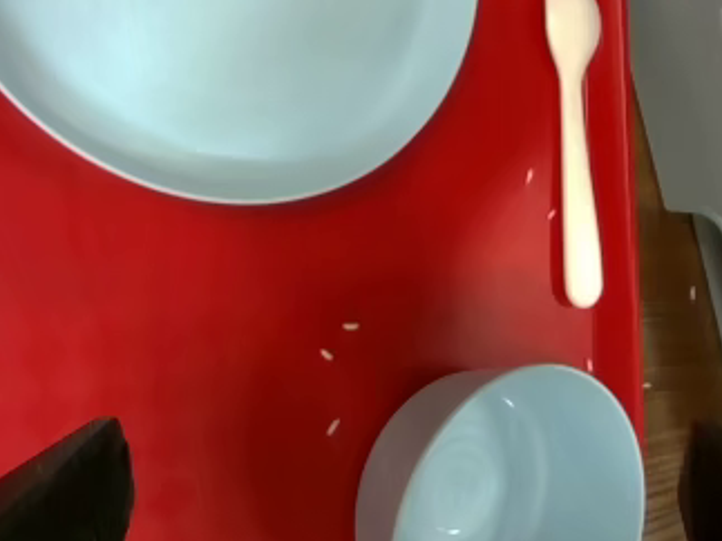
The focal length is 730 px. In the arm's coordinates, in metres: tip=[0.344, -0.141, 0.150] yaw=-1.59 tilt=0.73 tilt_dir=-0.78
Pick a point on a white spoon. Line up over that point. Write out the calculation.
White spoon: at (573, 10)
Spot straight below the gripper: (143, 323)
Gap right in the picture ≈ 0.180 m
Gap up in the picture ≈ 0.130 m
Picture right, in the arm's axes = (cos(yaw), sin(yaw)) = (cos(-1.59), sin(-1.59)) = (-0.019, -1.000)
Picture up, in the arm's axes = (-sin(yaw), cos(yaw)) = (1.000, -0.019)
Move = gap right × picture right + gap up × picture up = 0.180 × (-0.019, -1.000) + 0.130 × (1.000, -0.019) = (0.127, -0.182) m
New position = tip + move = (0.344, -0.141) + (0.127, -0.182) = (0.471, -0.323) m
Distance to move = √(0.127² + (-0.182)²) = 0.222 m
Lined up to begin with (within 0.02 m)? 0.222 ≥ 0.02, so no
